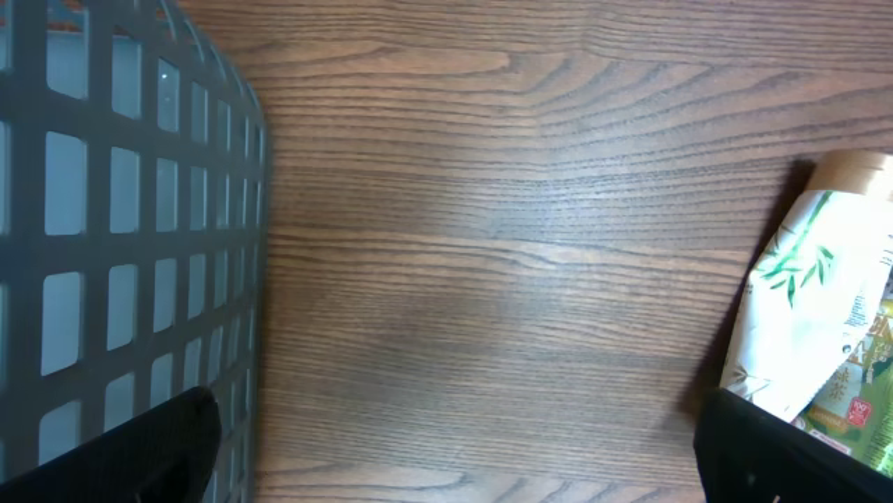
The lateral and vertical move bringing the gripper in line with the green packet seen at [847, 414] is 23.6cm to the right and 13.0cm down.
